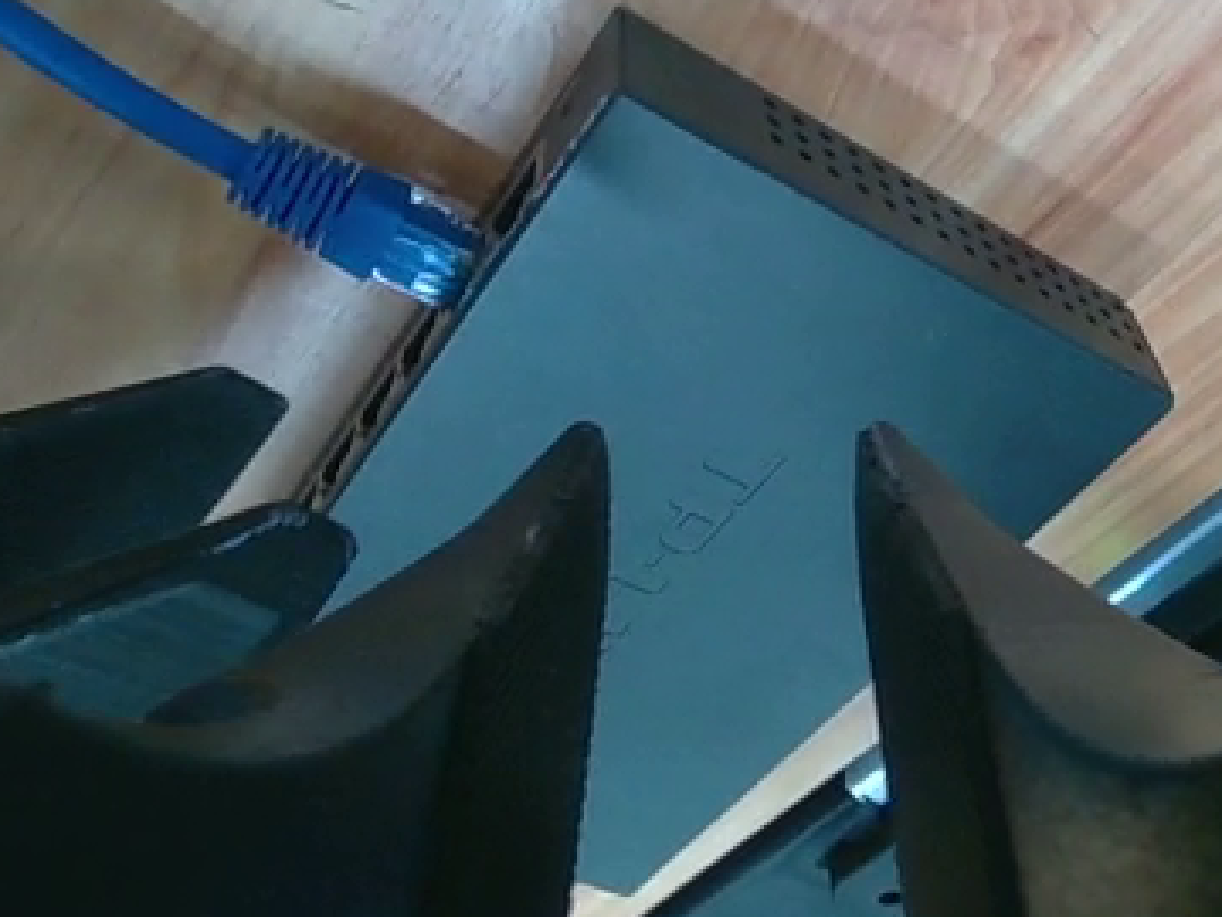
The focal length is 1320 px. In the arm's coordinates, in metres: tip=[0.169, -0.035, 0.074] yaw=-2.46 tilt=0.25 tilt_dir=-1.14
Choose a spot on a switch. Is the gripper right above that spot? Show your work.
Switch: at (792, 385)
Where the gripper would land: (717, 270)
Error right in the picture ~ 0.010 m
Error up in the picture ~ -0.021 m
Picture right, in the arm's axes = (cos(yaw), sin(yaw)) = (cos(-2.46), sin(-2.46)) = (-0.777, -0.630)
Picture up, in the arm's axes = (-sin(yaw), cos(yaw)) = (0.630, -0.777)
Move = error right * picture right + error up * picture up = 0.010 * (-0.777, -0.630) + (-0.021) * (0.630, -0.777) = (-0.021, 0.010) m
Target = tip + move = (0.169, -0.035) + (-0.021, 0.010) = (0.148, -0.025) m
Length of the move = sqrt((-0.021)**2 + 0.010**2) = 0.023 m
Lined up (within 0.02 m)? 0.023 >= 0.02, so no
